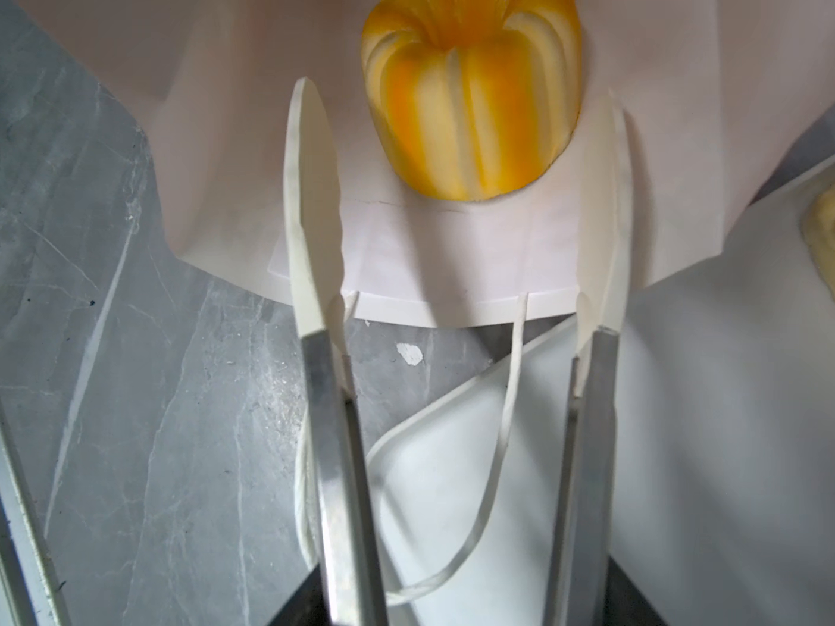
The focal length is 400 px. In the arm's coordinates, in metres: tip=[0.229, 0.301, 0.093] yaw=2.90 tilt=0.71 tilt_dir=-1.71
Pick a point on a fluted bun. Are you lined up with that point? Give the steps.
Fluted bun: pixel (468, 105)
Spot straight below the gripper: (476, 517)
Error right in the image ≈ 0.003 m
Error up in the image ≈ 0.130 m
Image right, in the arm's axes = (cos(yaw), sin(yaw)) = (cos(2.90), sin(2.90)) = (-0.971, 0.239)
Image up, in the arm's axes = (-sin(yaw), cos(yaw)) = (-0.239, -0.971)
Move = error right × image right + error up × image up = 0.003 × (-0.971, 0.239) + 0.130 × (-0.239, -0.971) = (-0.034, -0.126) m
Target = tip + move = (0.229, 0.301) + (-0.034, -0.126) = (0.195, 0.175) m
Distance to move = √((-0.034)² + (-0.126)²) = 0.131 m
Lined up (within 0.02 m)? 0.131 ≥ 0.02, so no
